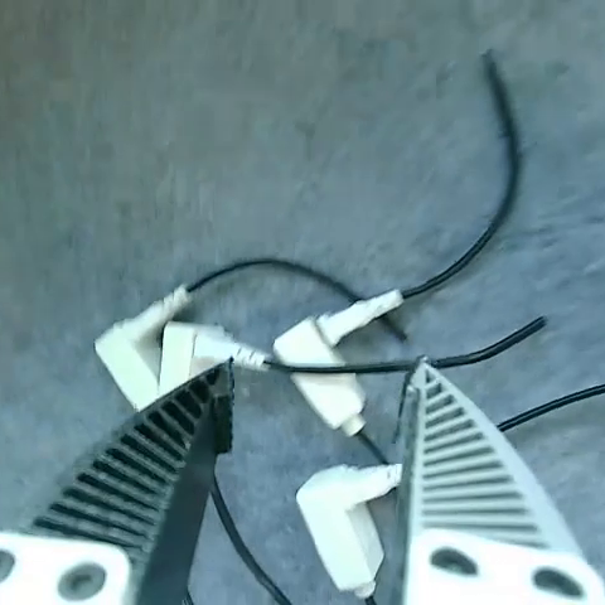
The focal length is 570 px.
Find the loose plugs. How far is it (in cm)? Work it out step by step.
Pixel: (342, 528)
Edges: (329, 575), (352, 467)
Size in the image = √((352 - 329)² + (575 - 467)²) = 110 px
Actual size ≈ 5.1 cm
Distance = focal length × actual size / size in the image = 570 × 5.1 / 110 = 26.4 cm
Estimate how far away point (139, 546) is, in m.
0.082
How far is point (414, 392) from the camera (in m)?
0.115
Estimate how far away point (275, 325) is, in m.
0.294
